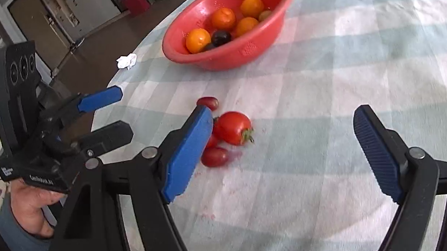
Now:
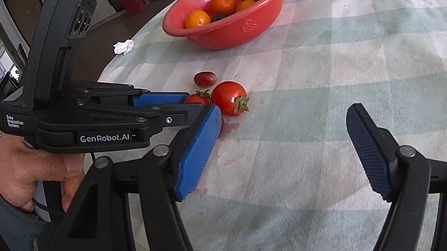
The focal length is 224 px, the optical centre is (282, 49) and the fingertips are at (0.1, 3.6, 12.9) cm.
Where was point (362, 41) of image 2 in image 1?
[365, 66]
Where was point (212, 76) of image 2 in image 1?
[215, 101]
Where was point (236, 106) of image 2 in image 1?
[241, 139]
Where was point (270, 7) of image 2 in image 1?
[270, 30]
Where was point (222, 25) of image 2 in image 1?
[221, 54]
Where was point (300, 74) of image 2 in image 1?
[302, 102]
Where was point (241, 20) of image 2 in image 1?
[241, 46]
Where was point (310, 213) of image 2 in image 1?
[308, 242]
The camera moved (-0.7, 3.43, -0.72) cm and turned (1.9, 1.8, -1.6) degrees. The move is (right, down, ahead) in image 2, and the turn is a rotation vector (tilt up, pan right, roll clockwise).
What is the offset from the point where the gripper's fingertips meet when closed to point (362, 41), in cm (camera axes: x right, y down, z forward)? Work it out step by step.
Match in image 1: (365, 66)
Lens distortion: small
Corrected for the turn = (365, 66) rotated by (-1.9, -1.8, 1.6) degrees = (357, 75)
Disparity in y = 75 - 41 = 34 px
Pixels from centre = 75 - 49 = 26 px
Depth = (focal length · move down - pixels from centre · move ahead) / disparity = (224 · 3.43 - 26 · (-0.72)) / 34 = (768.32 - (-18.72)) / 34 = 787.04 / 34 = 23.1 cm
Right of the camera ≈ 8.7 cm
Down from the camera ≈ -0.8 cm
Offset = (right, down, depth) - fingertips = (8.7, -0.8, 23.1) - (0.1, 3.6, 12.9) = (8.6, -4.4, 10.2) cm
Would the fingertips close on that exact spot? no
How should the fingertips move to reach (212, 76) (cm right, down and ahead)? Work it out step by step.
Match in image 1: (215, 101)
Lens distortion: too large to triangulate
Estimated depth ≈ 24.0 cm
Right of the camera ≈ -7.8 cm
Down from the camera ≈ 3.0 cm
Offset = (right, down, depth) - fingertips = (-7.8, 3.0, 24.0) - (0.1, 3.6, 12.9) = (-7.9, -0.6, 11.1) cm
Would the fingertips close on that exact spot? no
